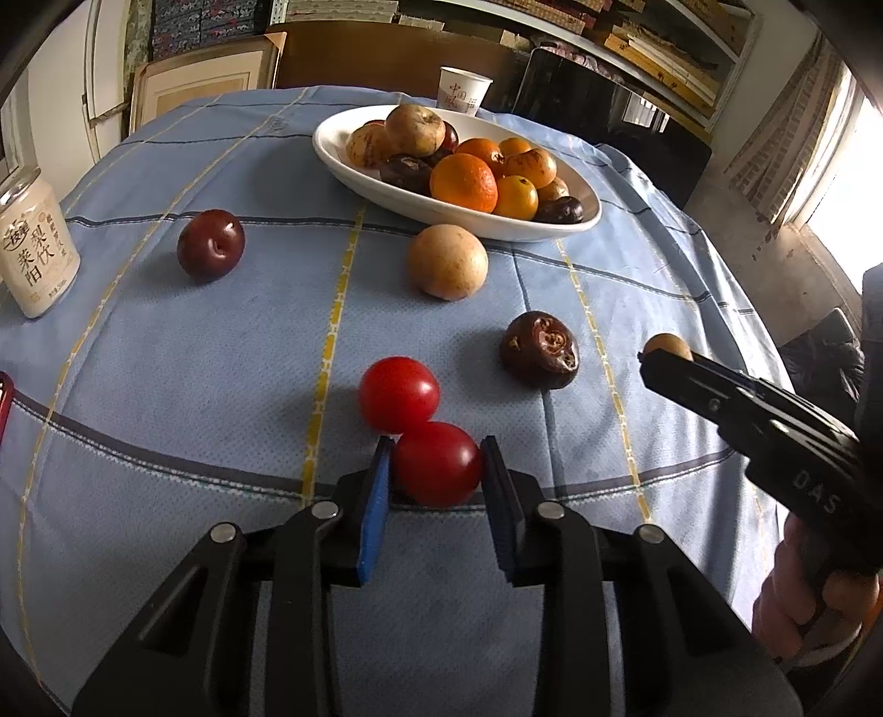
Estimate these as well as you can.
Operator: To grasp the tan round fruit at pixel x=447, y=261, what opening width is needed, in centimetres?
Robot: It measures about 4.4 cm.
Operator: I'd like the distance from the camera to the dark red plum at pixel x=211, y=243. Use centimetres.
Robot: The depth is 13.9 cm.
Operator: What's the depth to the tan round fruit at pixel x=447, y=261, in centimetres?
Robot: Looks like 16.6 cm.
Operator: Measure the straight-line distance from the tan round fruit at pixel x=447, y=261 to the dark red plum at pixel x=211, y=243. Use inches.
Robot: Straight line: 4.9 in.
